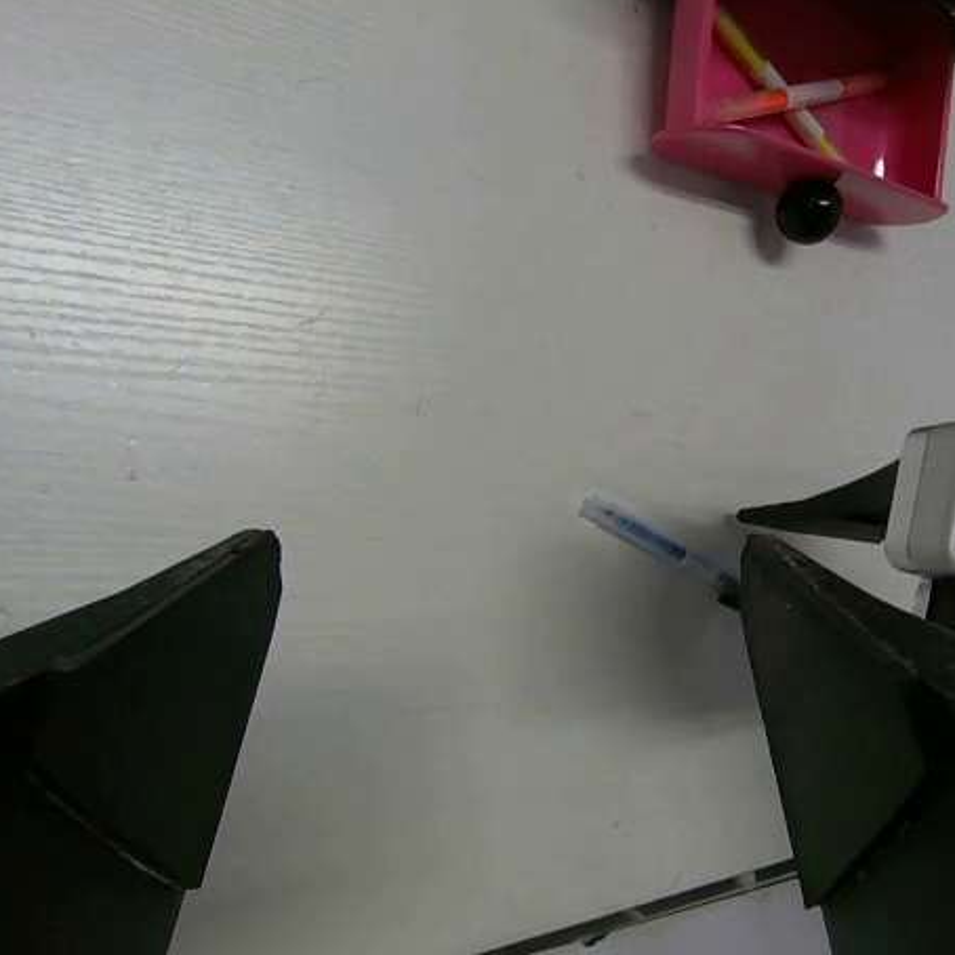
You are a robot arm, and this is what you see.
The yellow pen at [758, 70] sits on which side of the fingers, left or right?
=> Right.
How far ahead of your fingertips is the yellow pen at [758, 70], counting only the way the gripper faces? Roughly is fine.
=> 29 cm.
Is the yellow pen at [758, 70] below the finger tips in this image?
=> No.
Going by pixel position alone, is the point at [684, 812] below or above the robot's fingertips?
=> Below.
